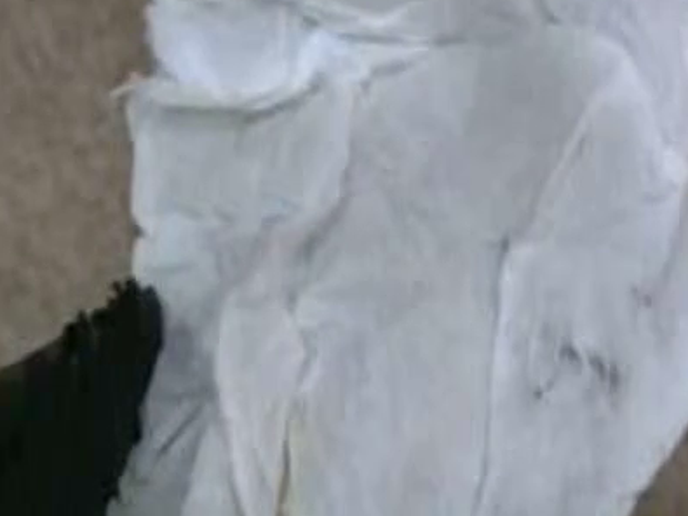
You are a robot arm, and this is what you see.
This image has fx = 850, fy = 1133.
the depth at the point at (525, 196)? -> 0.122 m
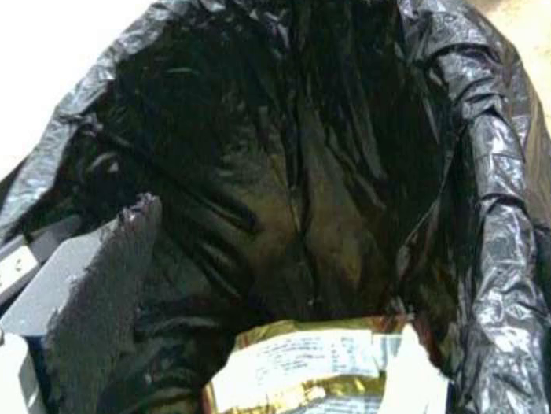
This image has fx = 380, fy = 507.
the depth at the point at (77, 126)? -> 0.208 m
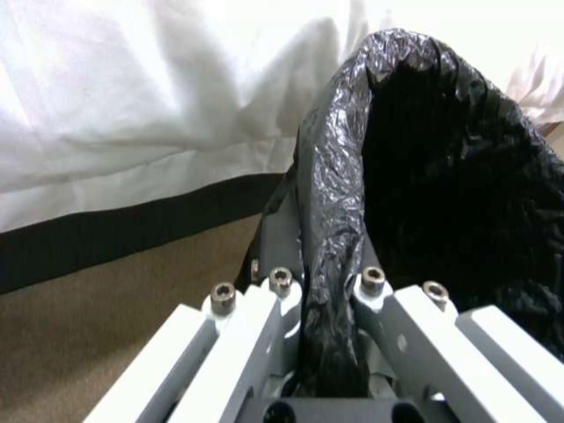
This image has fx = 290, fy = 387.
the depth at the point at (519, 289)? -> 0.209 m
